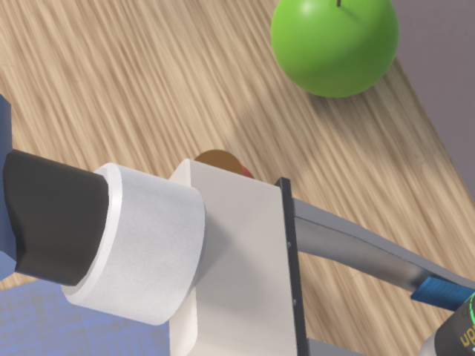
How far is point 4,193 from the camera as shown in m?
0.63

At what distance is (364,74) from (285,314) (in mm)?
268

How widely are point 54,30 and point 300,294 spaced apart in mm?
352

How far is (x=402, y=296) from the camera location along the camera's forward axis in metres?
0.91

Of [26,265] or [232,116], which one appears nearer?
[26,265]

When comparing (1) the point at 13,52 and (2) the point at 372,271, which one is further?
(1) the point at 13,52

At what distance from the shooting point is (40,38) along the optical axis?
3.189ft

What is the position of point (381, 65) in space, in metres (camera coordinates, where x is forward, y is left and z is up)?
(0.912, -0.088, 0.069)

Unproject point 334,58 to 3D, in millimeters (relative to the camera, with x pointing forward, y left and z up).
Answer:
(896, -58, 72)

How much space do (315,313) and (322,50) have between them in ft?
0.52

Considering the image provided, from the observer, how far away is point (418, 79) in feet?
5.56

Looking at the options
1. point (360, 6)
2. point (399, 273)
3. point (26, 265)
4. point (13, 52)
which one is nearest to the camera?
point (26, 265)

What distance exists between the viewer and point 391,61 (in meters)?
0.92

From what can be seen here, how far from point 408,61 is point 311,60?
0.82 metres

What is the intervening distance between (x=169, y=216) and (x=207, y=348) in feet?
0.20

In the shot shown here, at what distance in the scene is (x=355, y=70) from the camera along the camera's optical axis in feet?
2.96

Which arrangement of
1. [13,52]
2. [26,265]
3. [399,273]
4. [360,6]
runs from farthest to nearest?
[13,52] > [360,6] > [399,273] > [26,265]

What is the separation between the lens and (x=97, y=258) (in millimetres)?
641

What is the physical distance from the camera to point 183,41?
971mm

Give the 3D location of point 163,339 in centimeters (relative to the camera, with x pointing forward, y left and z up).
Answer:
(89.5, 4.4, -9.7)

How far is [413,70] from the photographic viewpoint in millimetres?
1700

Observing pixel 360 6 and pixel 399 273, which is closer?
pixel 399 273

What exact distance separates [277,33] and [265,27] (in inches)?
2.39
